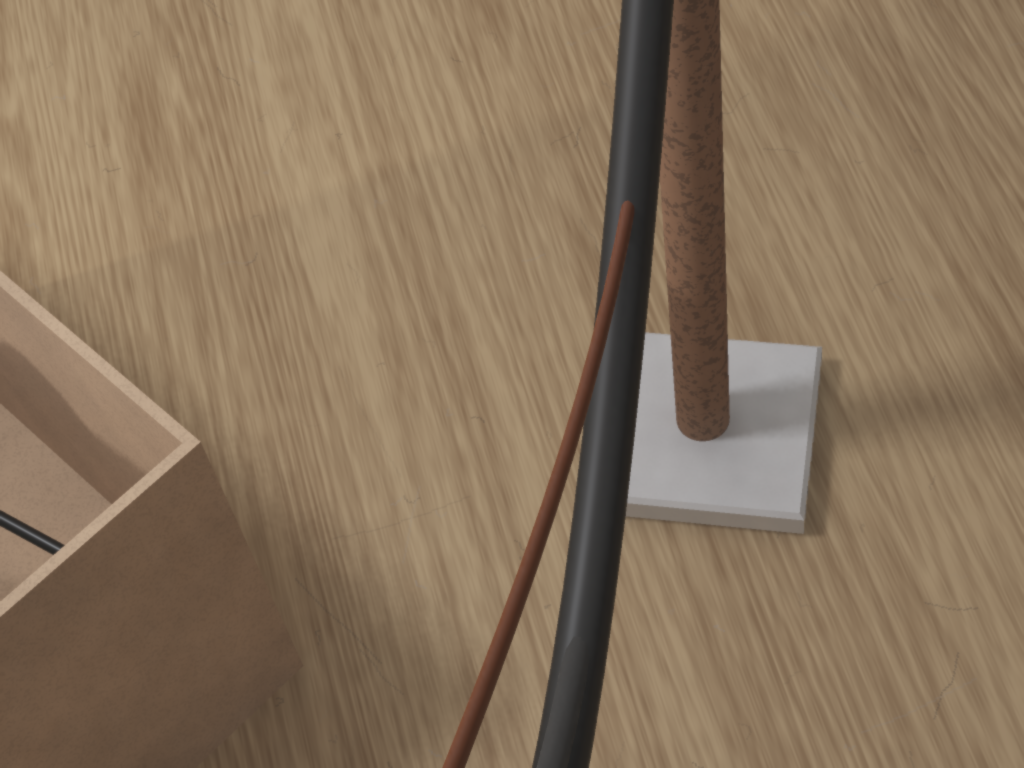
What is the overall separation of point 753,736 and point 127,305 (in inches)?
13.71

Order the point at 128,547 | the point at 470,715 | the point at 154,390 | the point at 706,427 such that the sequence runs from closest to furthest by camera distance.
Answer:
the point at 470,715 → the point at 128,547 → the point at 706,427 → the point at 154,390

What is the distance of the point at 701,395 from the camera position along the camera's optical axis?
757 mm

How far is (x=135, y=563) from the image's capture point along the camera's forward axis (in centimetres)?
63.7

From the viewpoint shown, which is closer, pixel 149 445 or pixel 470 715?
pixel 470 715

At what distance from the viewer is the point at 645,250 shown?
1.665 feet

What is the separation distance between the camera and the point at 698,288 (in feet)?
2.291

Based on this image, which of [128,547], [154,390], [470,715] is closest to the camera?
[470,715]

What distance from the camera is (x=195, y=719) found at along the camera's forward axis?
0.725 m

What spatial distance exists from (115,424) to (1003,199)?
16.12 inches

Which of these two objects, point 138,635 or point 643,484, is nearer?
point 138,635

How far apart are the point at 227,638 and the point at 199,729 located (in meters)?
0.046

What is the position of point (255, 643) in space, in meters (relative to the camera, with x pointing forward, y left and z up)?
(0.727, 0.097, -0.098)

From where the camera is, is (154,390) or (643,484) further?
(154,390)

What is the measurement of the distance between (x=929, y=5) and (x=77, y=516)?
465 millimetres

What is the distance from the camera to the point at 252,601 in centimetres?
70.8

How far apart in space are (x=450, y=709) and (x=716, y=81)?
0.276 meters

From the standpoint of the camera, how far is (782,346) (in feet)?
2.649

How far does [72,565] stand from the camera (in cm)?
61.1

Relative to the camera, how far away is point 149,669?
681 mm

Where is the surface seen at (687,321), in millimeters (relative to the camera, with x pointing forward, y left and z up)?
(717, -65, 23)

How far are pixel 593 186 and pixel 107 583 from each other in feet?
1.127

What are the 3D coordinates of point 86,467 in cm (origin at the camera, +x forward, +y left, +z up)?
(79.7, 17.6, -3.5)
